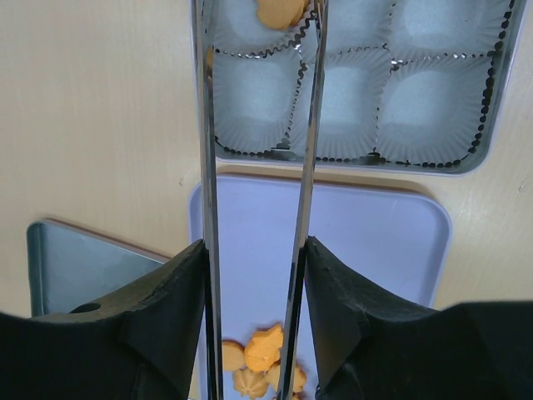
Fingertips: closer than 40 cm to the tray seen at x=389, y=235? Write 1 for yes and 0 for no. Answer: 1
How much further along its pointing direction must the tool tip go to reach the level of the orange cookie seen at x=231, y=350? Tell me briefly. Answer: 2.3 cm.
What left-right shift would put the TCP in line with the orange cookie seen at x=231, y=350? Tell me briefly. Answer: 3.4 cm left, roughly.
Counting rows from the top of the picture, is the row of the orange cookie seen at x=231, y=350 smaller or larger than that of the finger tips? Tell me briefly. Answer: The row number is larger for the orange cookie seen at x=231, y=350.
